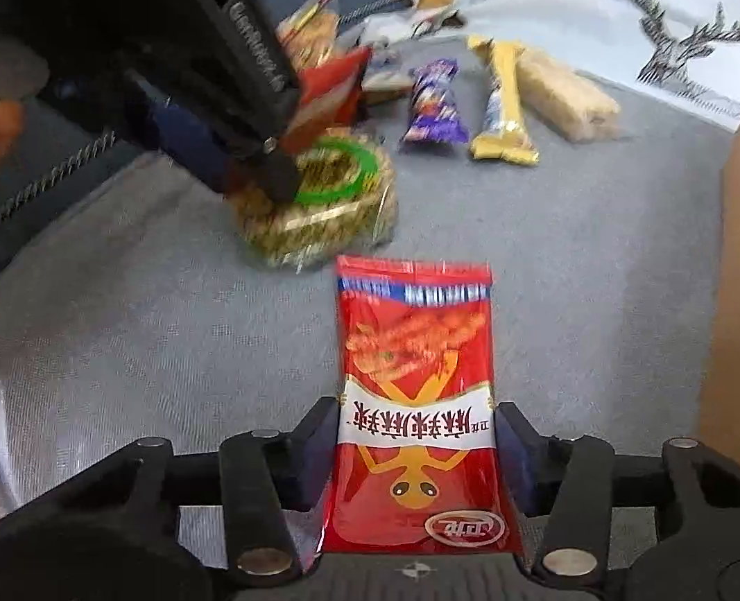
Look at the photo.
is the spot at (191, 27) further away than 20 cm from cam No
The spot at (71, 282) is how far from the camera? 21.7 cm
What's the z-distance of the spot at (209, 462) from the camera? 9.0 cm
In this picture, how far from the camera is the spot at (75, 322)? 20.4 cm
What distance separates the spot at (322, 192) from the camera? 22.0 cm
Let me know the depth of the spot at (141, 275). 22.5 cm
